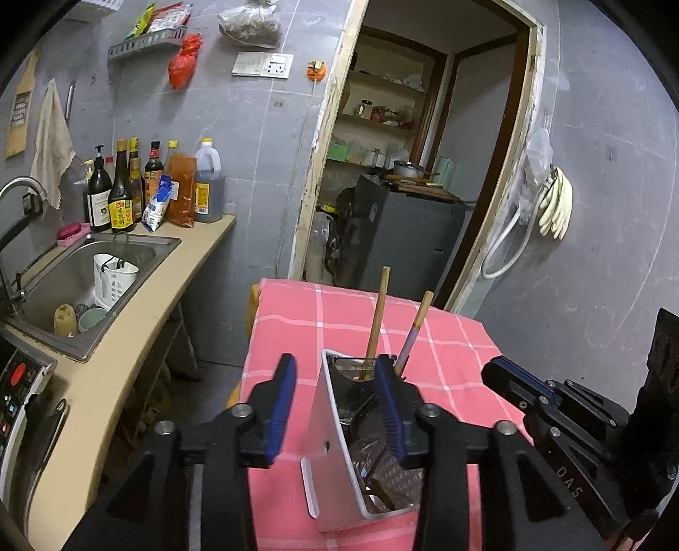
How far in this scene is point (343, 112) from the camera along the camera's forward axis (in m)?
1.688

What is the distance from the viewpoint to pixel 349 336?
409mm

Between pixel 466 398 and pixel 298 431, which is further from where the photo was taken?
pixel 466 398

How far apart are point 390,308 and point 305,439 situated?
1.023 ft

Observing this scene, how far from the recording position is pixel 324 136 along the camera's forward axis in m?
0.689

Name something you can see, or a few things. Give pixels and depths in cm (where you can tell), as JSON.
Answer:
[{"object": "wooden chopstick", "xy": [378, 318]}, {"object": "counter", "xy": [140, 339], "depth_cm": 31.1}, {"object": "metal utensil holder", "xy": [335, 449], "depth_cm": 12.9}]

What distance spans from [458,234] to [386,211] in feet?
1.505

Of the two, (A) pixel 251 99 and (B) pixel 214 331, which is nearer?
(A) pixel 251 99

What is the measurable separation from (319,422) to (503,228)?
1.034 meters

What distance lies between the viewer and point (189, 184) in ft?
1.909

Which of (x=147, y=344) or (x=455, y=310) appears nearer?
(x=147, y=344)

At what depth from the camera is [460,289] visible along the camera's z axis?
106.4cm

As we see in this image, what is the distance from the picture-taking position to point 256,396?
0.092 metres

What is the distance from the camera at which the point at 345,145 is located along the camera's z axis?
1.710 meters

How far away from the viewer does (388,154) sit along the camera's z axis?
73.62 inches

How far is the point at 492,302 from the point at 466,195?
0.679 m

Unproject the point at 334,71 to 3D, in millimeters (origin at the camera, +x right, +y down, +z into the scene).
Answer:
(-2, -661, 559)

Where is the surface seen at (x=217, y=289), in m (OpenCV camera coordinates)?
(-0.450, -0.022, 0.927)
